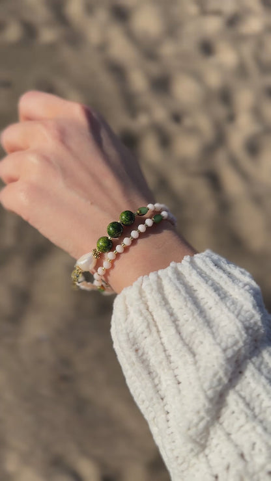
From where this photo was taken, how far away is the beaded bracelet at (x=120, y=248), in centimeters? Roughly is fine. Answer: approx. 40cm
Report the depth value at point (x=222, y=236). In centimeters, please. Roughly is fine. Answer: approx. 59cm
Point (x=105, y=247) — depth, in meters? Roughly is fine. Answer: approx. 0.40m
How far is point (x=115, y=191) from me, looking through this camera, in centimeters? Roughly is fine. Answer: approx. 43cm
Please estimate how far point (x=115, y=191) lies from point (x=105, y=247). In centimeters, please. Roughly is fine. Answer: approx. 4cm
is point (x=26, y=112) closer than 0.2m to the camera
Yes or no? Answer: no
